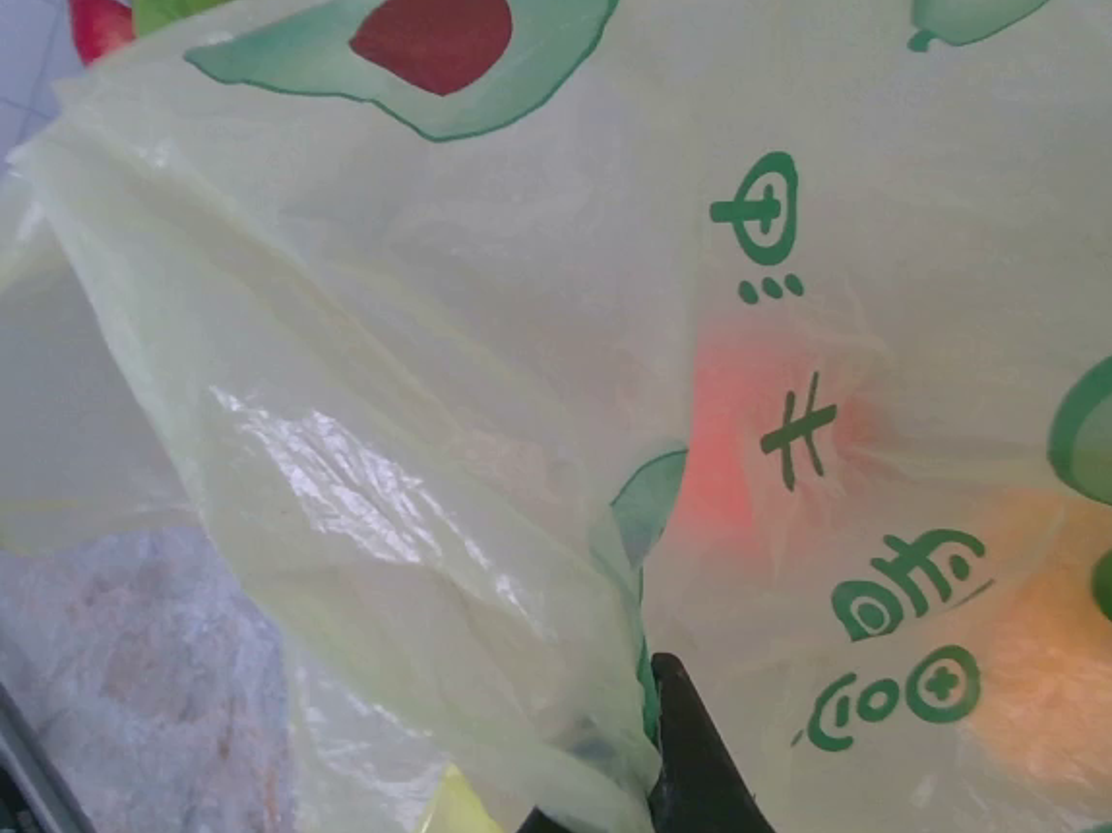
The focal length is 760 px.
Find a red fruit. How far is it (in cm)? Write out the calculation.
Position in the image: (101, 22)
Endpoints: (73, 29), (123, 4)
Span in the image = √((123 - 73)² + (29 - 4)²) = 56 px
True span ≈ 3.0 cm
Depth = focal length · true span / span in the image = 760 · 3.0 / 56 = 40.7 cm
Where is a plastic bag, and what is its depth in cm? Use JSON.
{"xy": [694, 109], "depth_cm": 25.1}
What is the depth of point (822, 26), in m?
0.245
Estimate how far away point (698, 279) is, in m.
0.250
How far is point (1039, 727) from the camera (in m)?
0.196
